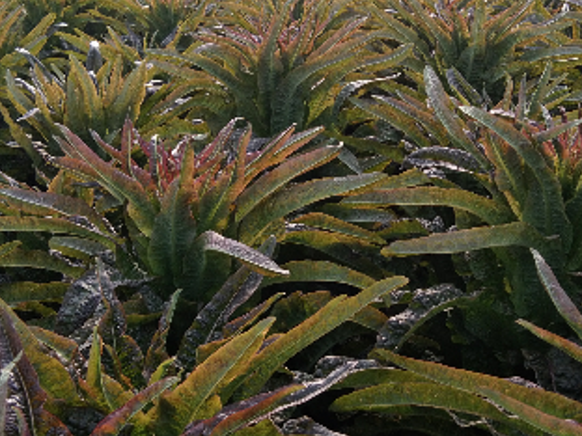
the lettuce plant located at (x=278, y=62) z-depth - 2303 mm
